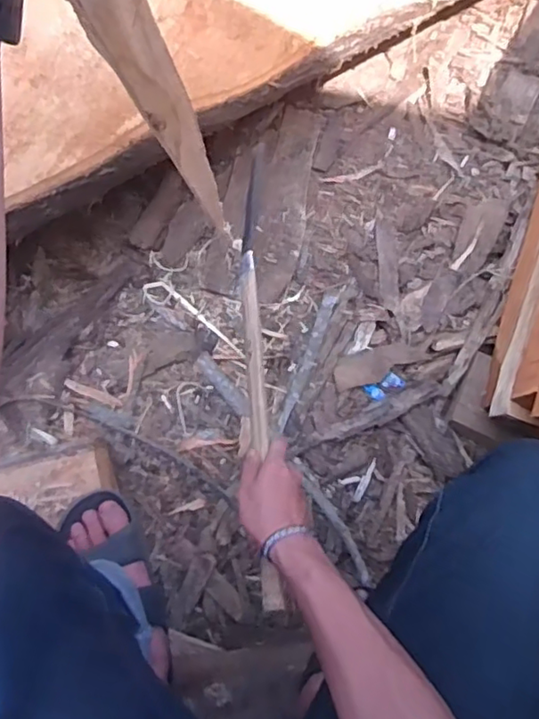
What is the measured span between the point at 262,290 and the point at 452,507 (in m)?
0.564

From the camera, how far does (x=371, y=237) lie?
1.047 metres

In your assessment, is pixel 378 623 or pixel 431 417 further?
pixel 431 417

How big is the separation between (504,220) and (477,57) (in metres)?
0.336

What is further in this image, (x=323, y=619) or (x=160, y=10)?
(x=160, y=10)

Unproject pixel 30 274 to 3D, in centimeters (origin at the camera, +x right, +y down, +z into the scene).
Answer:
(-39.1, -13.8, 100.1)

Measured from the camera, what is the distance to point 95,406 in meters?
0.968

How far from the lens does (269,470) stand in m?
0.653

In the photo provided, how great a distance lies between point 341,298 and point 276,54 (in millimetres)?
382

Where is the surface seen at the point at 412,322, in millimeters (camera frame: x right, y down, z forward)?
(238, -60, 1027)

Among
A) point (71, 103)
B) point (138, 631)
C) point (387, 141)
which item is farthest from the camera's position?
point (387, 141)

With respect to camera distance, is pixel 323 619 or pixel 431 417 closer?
pixel 323 619

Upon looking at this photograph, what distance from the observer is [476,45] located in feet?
3.760

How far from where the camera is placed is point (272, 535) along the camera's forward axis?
2.012 ft

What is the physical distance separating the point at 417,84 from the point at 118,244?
606mm

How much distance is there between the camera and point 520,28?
115.6cm

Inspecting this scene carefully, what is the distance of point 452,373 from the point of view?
0.993 m

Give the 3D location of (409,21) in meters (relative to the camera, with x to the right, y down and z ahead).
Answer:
(0.210, -0.507, 0.932)

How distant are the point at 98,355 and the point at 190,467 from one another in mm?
233

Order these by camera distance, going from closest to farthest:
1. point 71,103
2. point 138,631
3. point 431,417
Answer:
point 138,631, point 71,103, point 431,417

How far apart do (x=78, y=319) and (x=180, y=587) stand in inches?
17.85

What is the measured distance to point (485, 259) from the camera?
1027 millimetres

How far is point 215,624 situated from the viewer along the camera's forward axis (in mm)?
950
